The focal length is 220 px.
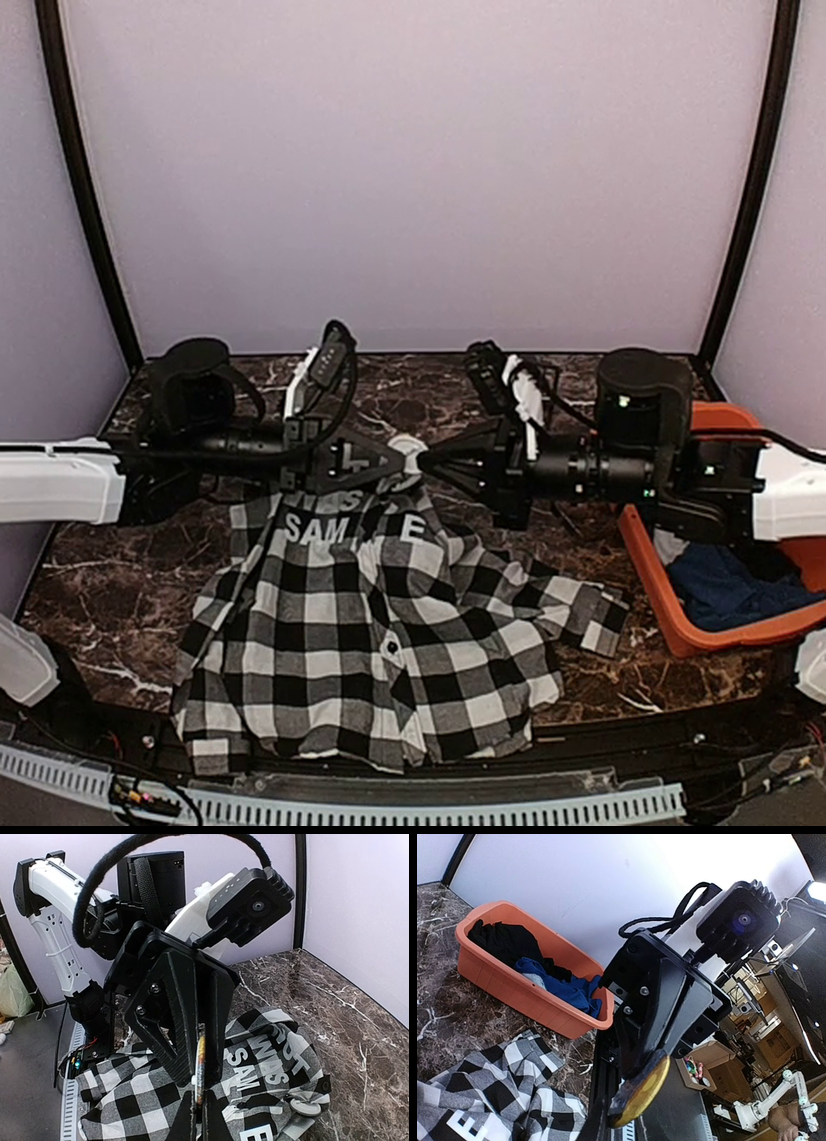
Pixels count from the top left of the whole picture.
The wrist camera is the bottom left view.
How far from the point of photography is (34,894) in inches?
11.73

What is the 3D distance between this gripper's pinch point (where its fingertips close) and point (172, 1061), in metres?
0.032

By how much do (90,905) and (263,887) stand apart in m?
0.219

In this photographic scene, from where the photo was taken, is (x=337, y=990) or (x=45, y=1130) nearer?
(x=45, y=1130)

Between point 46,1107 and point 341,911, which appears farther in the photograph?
point 341,911

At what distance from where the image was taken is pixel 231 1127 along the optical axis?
22.5 centimetres

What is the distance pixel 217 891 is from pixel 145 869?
0.259 feet

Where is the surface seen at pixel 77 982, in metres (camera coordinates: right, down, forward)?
(-0.257, -0.013, 0.416)

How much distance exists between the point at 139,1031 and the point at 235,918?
97 mm

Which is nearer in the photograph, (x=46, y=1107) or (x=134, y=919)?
(x=134, y=919)

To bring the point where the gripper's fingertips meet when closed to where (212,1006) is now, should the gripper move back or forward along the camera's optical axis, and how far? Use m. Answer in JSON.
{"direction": "forward", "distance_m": 0.041}

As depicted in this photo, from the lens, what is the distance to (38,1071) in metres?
0.424

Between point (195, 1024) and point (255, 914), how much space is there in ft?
0.248

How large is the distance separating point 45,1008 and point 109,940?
62.0 cm

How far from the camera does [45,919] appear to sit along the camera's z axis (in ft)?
1.105

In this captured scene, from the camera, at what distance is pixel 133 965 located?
0.146 metres

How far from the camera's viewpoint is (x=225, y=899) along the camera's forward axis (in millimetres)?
124

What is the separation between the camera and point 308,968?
66.4 cm

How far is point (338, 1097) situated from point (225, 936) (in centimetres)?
37.6

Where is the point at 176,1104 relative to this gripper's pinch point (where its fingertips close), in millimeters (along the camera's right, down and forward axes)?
(-39, 149, 247)

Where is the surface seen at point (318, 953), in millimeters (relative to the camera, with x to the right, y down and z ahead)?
(456, -130, 741)

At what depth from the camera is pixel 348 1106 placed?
0.952ft

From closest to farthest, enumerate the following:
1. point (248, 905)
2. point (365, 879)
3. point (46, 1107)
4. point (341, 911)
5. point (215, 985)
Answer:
1. point (248, 905)
2. point (215, 985)
3. point (46, 1107)
4. point (365, 879)
5. point (341, 911)

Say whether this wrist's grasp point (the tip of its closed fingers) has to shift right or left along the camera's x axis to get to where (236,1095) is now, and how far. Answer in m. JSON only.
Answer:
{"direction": "right", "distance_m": 0.054}

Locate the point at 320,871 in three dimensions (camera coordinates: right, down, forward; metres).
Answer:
(0.416, -0.397, 0.595)

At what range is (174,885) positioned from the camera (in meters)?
0.190

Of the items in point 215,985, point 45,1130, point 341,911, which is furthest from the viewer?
point 341,911
